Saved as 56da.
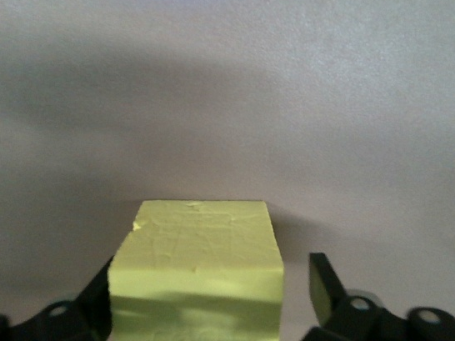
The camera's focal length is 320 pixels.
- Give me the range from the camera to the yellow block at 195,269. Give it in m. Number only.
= 0.112
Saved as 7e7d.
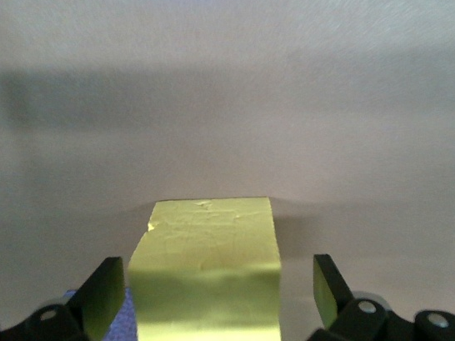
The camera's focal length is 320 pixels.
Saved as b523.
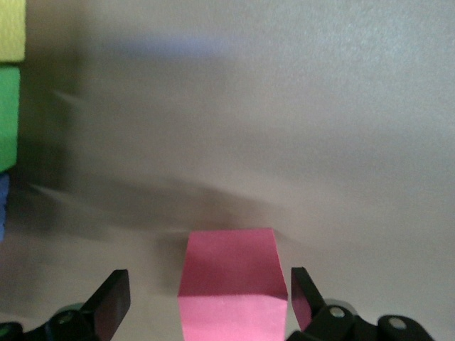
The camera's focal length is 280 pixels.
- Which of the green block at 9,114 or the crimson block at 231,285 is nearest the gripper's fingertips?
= crimson block
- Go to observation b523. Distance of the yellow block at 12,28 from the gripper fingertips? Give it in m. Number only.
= 0.166
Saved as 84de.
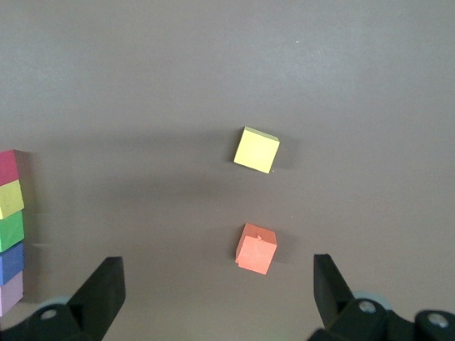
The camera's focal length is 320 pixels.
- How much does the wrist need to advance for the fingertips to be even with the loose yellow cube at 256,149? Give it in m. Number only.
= 0.383
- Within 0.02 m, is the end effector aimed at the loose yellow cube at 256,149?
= no
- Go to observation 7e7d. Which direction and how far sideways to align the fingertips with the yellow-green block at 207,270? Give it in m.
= 0.002 to the left
